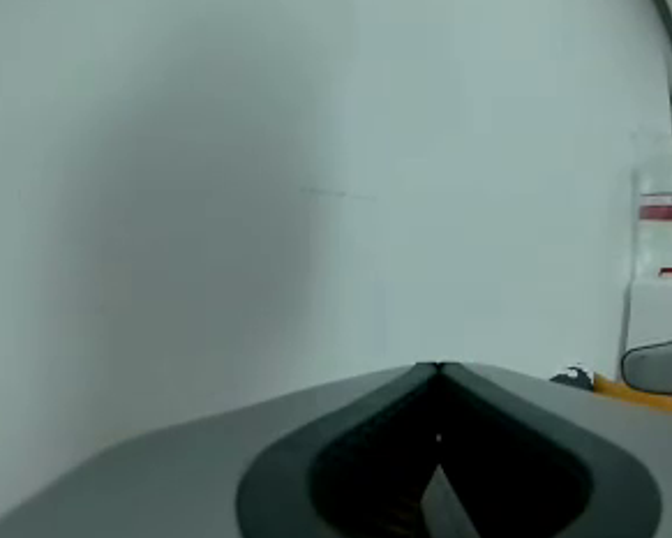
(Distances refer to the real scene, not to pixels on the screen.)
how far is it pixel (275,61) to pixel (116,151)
About 17.2 cm.
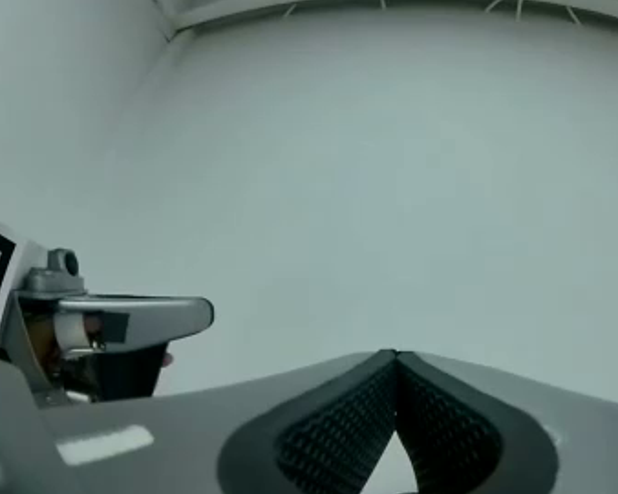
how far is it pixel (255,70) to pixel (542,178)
About 130.6 cm.
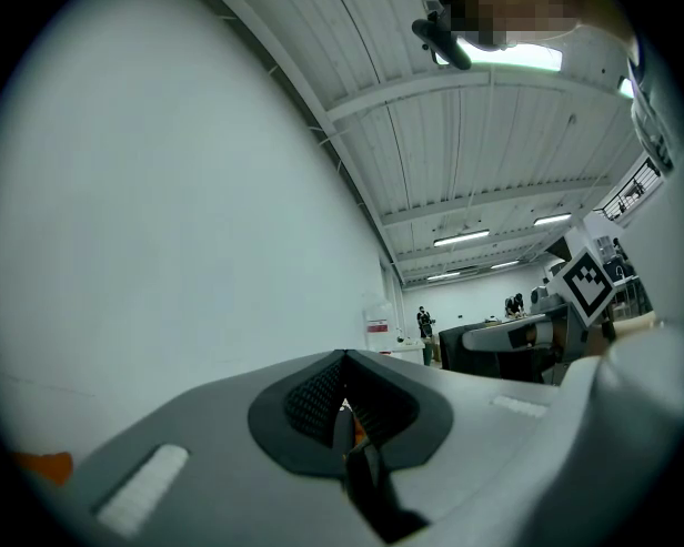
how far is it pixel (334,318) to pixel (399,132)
About 178.3 cm.
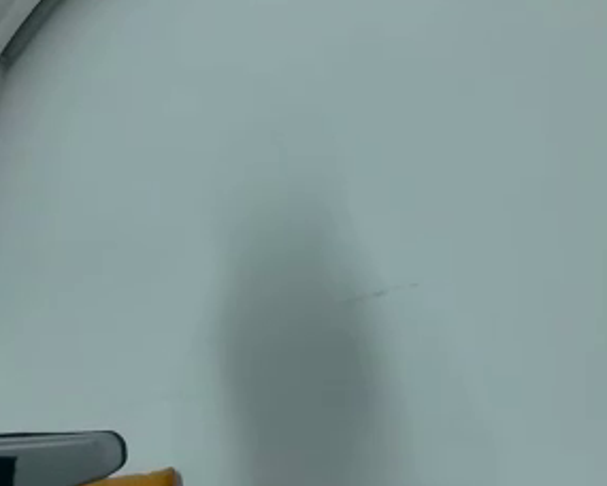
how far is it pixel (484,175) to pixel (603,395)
About 29.7 cm.
